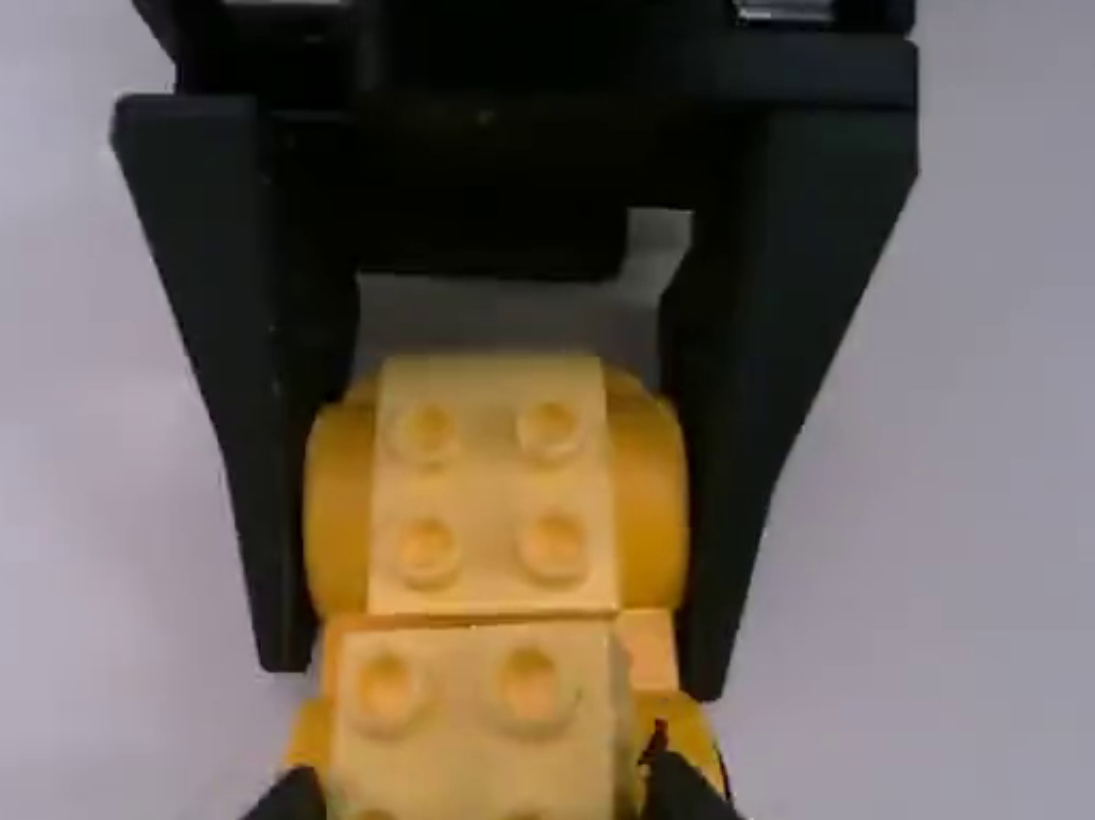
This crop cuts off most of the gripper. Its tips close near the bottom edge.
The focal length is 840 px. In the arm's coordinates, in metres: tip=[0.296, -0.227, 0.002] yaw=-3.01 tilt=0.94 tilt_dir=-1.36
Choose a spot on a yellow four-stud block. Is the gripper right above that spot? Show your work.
Yellow four-stud block: pixel (474, 801)
Going straight down, the gripper lands at: (485, 804)
Gap right in the image ≈ 0.000 m
Gap up in the image ≈ -0.001 m
Image right, in the arm's axes = (cos(yaw), sin(yaw)) = (cos(-3.01), sin(-3.01)) = (-0.991, -0.131)
Image up, in the arm's axes = (-sin(yaw), cos(yaw)) = (0.131, -0.991)
Move = gap right × image right + gap up × image up = 0.000 × (-0.991, -0.131) + (-0.001) × (0.131, -0.991) = (0.000, 0.001) m
New position = tip + move = (0.296, -0.227) + (0.000, 0.001) = (0.296, -0.226) m
Distance to move = √(0.000² + 0.001²) = 0.001 m
Lined up (within 0.02 m)? 0.001 < 0.02, so yes
